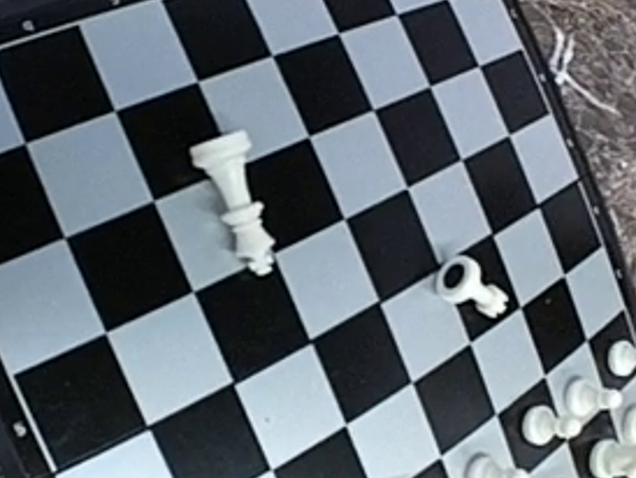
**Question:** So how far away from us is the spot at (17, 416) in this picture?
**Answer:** 219 millimetres.

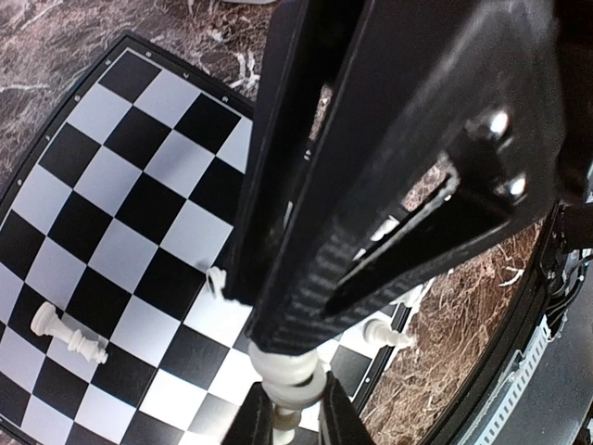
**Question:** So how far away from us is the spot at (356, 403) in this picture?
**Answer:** 196 millimetres.

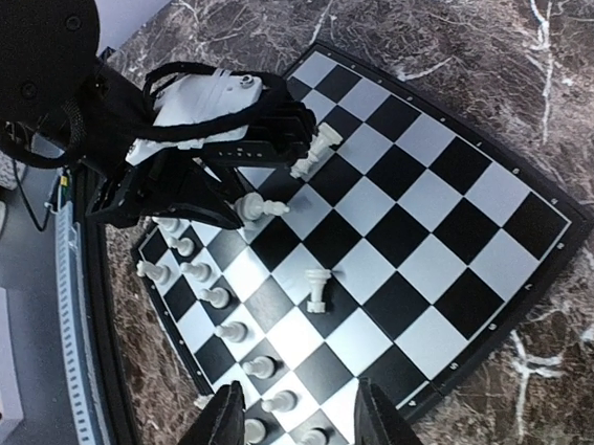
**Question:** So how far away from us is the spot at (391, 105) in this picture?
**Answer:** 253 millimetres.

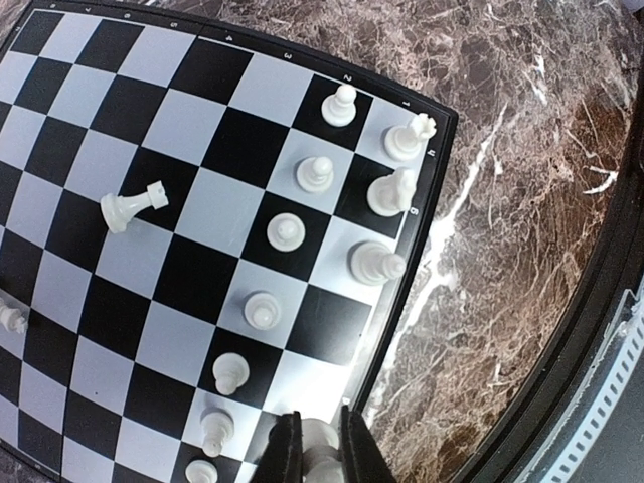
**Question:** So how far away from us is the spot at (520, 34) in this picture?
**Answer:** 193 millimetres.

